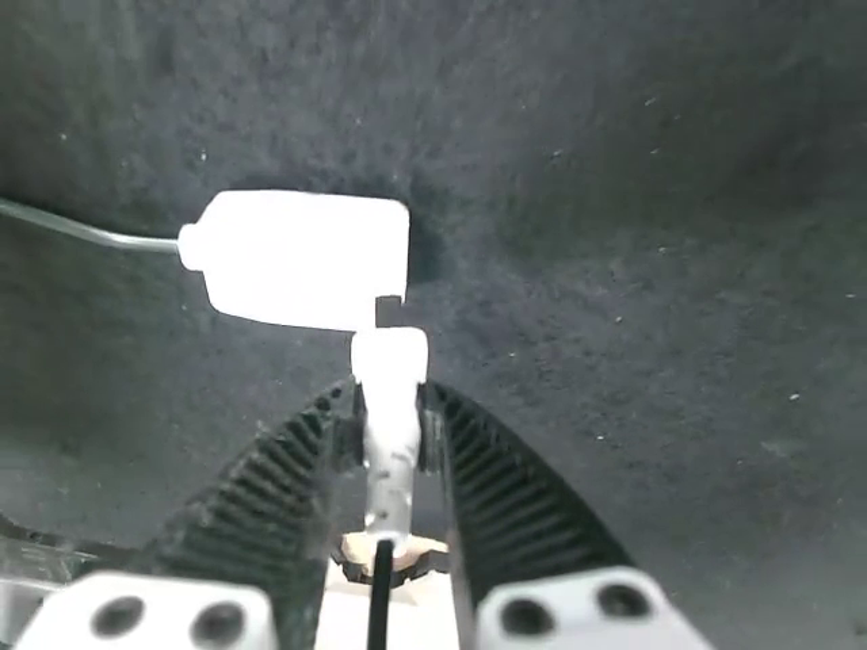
From the look of it, the small white oblong block @ 285,257 is 14.4 centimeters from the camera.
Measured across, the small white oblong block @ 285,257 comes to 3.3 centimeters.
The longest side of the small white oblong block @ 285,257 is approximately 5.6 centimeters.
